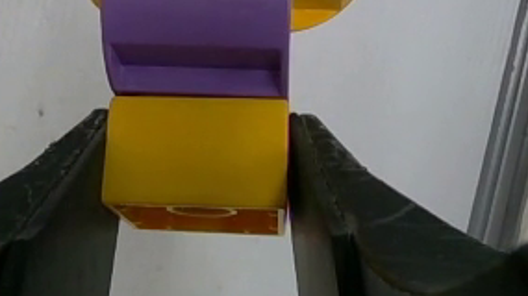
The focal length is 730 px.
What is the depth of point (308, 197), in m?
0.101
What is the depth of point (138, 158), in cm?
12.3
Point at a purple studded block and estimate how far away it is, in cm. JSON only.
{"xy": [193, 23], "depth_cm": 12.1}
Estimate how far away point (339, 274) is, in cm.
7.1
